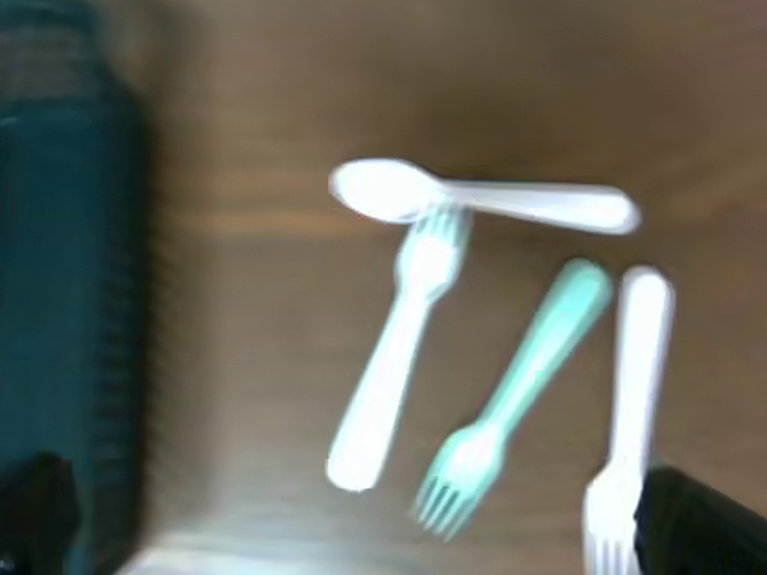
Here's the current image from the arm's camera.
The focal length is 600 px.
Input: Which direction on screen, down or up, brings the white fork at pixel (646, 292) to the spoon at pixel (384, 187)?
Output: Up
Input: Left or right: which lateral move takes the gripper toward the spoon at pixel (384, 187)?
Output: Right
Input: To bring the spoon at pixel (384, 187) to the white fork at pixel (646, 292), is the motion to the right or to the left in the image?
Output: Right
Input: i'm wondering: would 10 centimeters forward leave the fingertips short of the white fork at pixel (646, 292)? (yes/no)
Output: Yes
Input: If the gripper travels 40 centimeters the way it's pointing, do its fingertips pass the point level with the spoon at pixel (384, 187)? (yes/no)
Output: Yes
